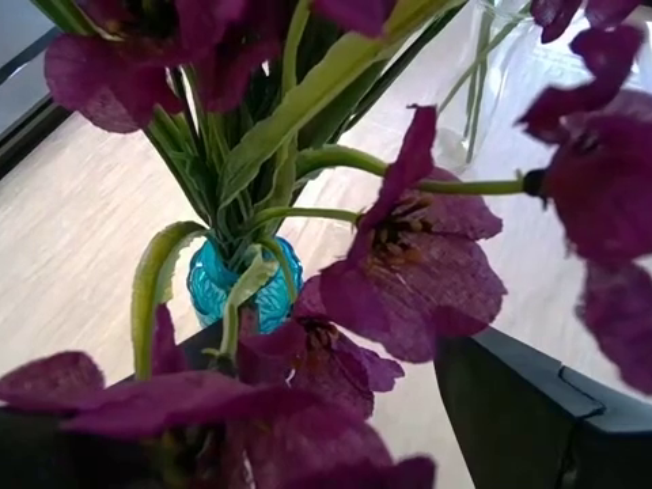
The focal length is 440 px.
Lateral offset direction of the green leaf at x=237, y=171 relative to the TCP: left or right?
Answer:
Left
